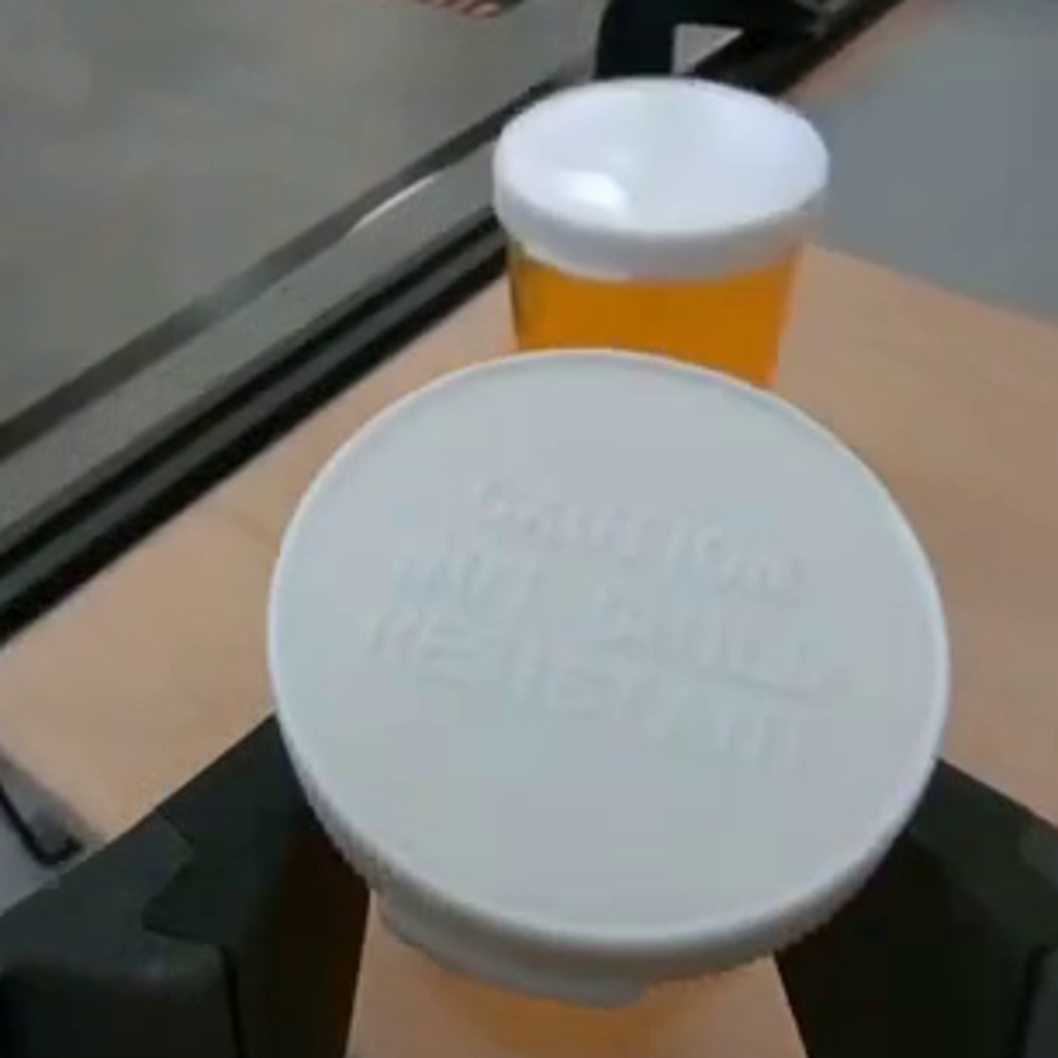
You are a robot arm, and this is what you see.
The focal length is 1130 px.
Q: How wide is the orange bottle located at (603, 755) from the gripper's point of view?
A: 45 mm.
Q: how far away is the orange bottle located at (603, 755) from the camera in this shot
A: 70 mm.
